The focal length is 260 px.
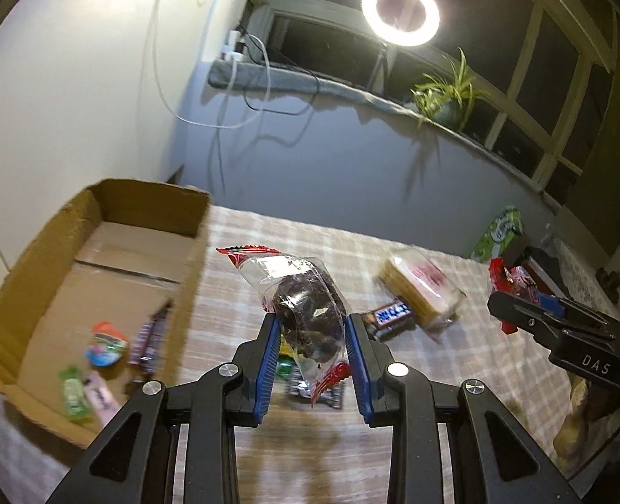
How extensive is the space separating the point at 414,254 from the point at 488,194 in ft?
2.359

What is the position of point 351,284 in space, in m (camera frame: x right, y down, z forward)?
(0.051, 0.039, 0.311)

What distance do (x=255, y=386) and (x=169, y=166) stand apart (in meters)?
0.690

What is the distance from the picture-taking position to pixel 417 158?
0.714 m

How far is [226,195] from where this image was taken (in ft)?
2.563

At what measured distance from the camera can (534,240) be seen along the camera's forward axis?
0.923 metres

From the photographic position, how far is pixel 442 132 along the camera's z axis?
656 millimetres

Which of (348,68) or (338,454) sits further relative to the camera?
(348,68)

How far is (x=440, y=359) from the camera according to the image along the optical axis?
25.4 centimetres

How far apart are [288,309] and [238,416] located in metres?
0.057

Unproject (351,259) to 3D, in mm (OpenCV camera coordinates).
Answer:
(57, 10, 349)

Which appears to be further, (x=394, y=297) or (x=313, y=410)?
(x=394, y=297)

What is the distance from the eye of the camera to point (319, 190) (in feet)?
2.563

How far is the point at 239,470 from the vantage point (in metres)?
0.127

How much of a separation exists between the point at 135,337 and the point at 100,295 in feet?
0.214

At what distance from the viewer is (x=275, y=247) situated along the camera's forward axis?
0.322 m

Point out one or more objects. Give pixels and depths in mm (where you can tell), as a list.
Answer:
- ring light (399,12)
- bagged bread slice (419,290): 285 mm
- potted plant (449,97): 582 mm
- open cardboard box (191,278)
- chocolate bar (389,318): 258 mm
- green carton (501,233): 795 mm

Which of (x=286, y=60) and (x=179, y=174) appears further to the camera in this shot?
(x=286, y=60)
